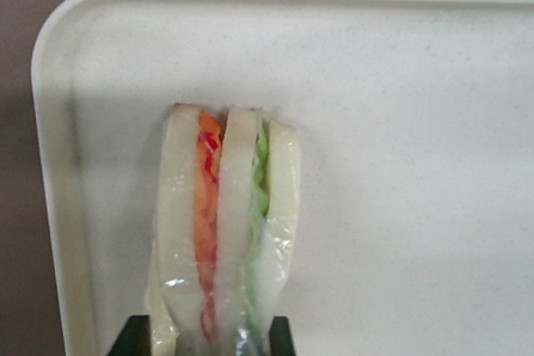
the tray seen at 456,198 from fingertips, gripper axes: Right 10.3 cm, up 4.3 cm, forward 4.1 cm
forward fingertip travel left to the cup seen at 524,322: Cup not found
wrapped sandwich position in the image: 223,245
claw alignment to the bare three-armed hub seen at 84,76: Bare three-armed hub not visible
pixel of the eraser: Not found
